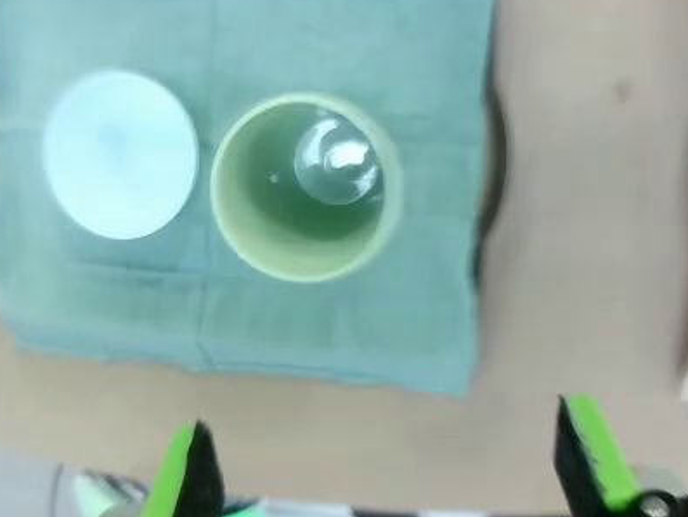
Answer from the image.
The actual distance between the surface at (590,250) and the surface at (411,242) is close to 15 centimetres.
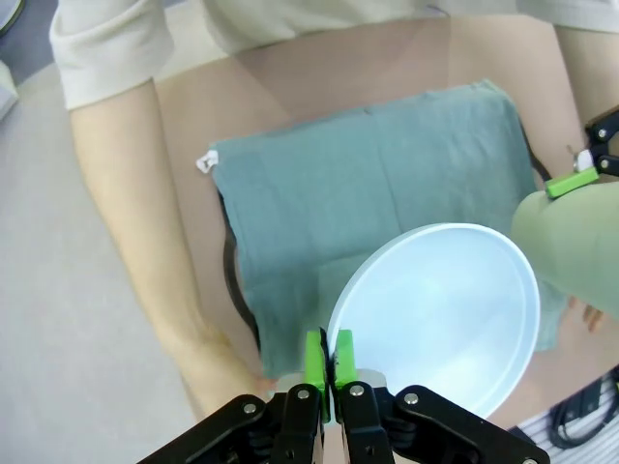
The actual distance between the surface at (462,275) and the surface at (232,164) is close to 30 centimetres.
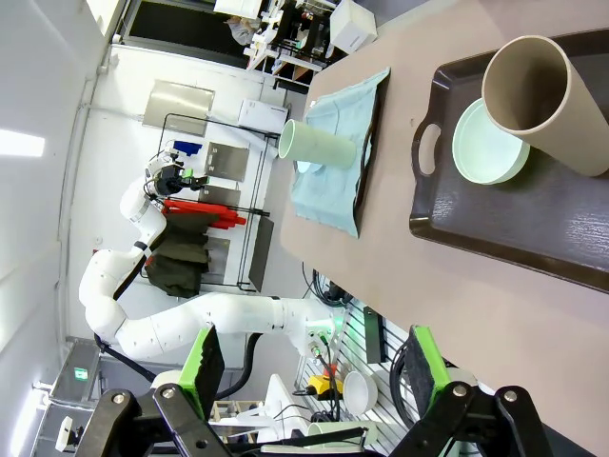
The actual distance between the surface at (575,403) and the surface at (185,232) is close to 421 centimetres.
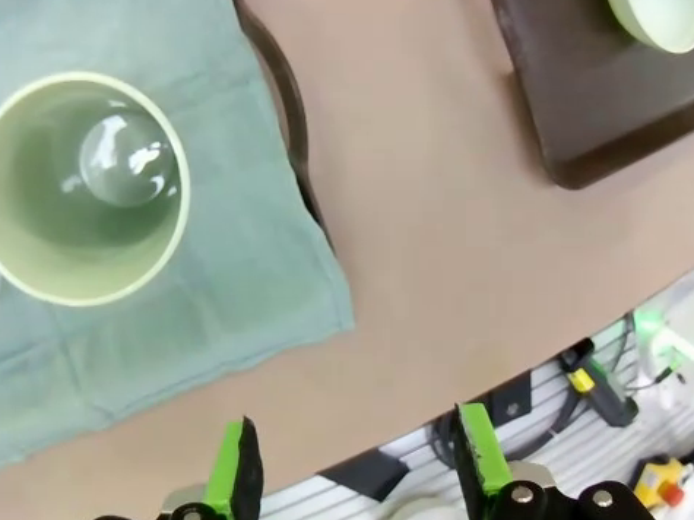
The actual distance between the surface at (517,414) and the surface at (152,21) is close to 57 centimetres.
